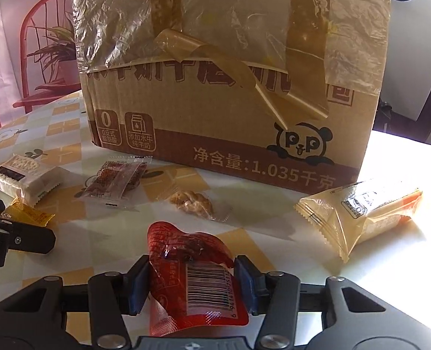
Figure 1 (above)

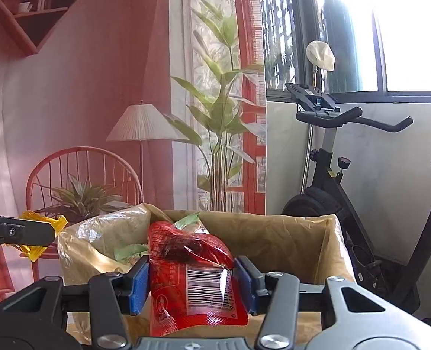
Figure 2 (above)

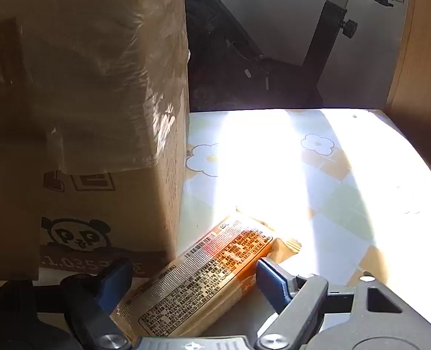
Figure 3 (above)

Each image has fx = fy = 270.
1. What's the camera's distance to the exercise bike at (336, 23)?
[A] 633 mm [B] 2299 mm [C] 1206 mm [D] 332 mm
[A]
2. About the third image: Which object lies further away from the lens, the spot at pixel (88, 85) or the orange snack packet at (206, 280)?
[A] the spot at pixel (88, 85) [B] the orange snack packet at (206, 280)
[B]
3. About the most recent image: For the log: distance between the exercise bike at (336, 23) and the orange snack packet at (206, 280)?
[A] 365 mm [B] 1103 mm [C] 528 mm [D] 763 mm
[D]
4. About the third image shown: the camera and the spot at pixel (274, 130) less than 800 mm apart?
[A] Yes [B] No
[A]
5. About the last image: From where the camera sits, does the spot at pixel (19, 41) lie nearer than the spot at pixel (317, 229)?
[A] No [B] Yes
[B]
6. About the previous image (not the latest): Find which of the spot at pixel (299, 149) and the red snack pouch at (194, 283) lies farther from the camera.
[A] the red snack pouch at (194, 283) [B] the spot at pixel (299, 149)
[B]
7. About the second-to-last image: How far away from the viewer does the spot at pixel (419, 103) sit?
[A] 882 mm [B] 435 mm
[A]
